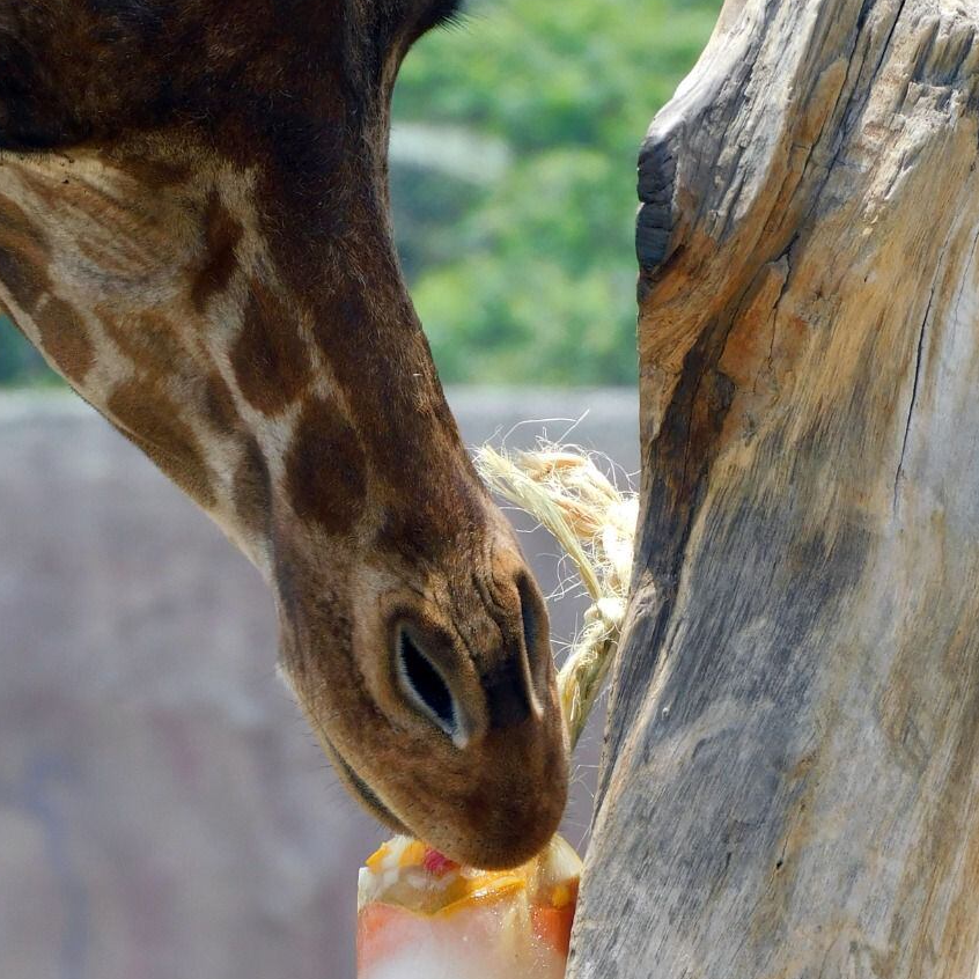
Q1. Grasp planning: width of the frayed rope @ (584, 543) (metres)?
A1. Close to 0.03 meters.

